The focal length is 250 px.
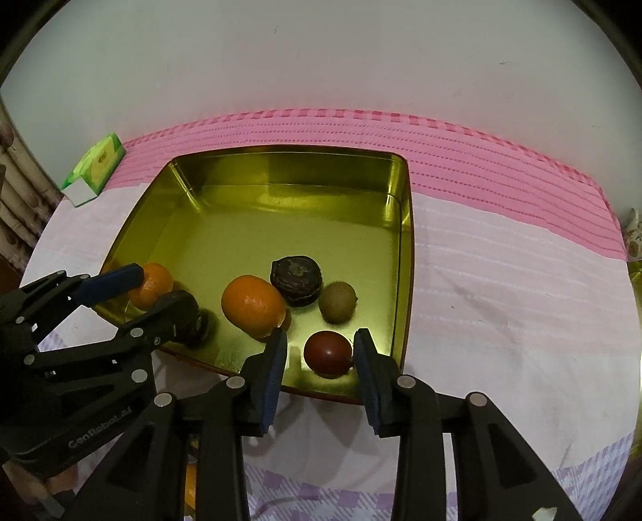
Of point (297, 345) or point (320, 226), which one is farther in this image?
point (320, 226)

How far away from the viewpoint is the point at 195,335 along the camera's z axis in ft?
0.539

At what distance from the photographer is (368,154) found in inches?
7.00

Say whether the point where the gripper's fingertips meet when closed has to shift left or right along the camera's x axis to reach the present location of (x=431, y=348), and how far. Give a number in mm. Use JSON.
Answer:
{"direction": "right", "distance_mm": 76}

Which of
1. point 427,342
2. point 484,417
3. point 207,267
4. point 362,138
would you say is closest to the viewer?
point 484,417

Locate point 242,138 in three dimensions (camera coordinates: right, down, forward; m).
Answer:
(-0.105, -0.183, 0.291)

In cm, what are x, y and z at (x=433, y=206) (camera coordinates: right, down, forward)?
(10.6, -6.1, 20.7)

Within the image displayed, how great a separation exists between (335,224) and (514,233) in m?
0.180

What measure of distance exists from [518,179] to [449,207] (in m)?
0.133

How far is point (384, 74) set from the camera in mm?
235

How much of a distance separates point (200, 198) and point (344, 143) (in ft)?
0.575

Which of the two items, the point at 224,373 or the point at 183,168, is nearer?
the point at 224,373

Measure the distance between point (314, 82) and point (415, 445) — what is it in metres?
0.376

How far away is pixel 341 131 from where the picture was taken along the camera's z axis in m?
0.272

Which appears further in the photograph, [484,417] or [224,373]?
[224,373]

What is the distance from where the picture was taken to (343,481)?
0.378ft

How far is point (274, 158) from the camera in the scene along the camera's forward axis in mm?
202

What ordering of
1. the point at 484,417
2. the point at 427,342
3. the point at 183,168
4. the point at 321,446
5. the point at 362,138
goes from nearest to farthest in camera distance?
the point at 484,417 < the point at 321,446 < the point at 427,342 < the point at 183,168 < the point at 362,138

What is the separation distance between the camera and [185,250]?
209 millimetres

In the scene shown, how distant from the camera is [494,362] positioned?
0.139m

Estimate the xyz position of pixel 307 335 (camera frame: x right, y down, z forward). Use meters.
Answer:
(-0.008, 0.043, 0.164)

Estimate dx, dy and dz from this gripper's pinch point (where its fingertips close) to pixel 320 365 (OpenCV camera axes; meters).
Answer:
(0.000, 0.017, 0.005)

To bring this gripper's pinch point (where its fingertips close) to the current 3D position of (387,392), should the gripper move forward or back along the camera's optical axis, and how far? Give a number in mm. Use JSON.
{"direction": "back", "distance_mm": 54}

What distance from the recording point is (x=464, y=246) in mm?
185

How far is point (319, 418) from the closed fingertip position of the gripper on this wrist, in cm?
5.7

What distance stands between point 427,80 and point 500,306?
28.2 cm

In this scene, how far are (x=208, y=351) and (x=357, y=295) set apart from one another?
0.382ft
